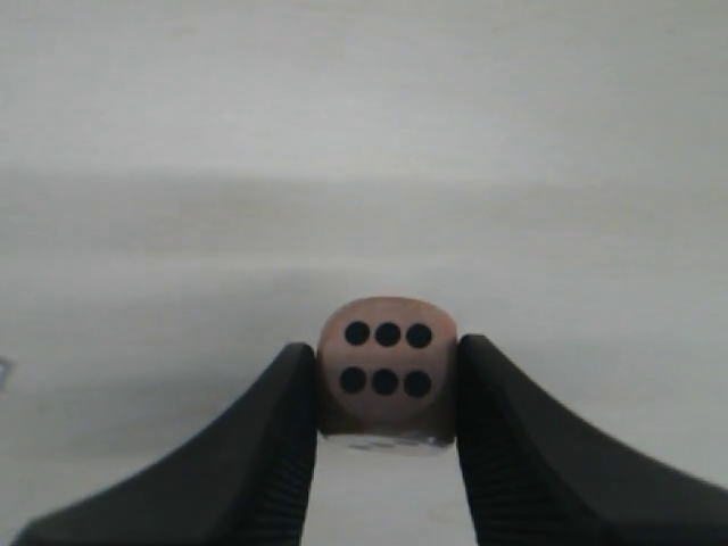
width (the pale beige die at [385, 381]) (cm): 2.7
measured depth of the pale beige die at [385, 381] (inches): 4.4
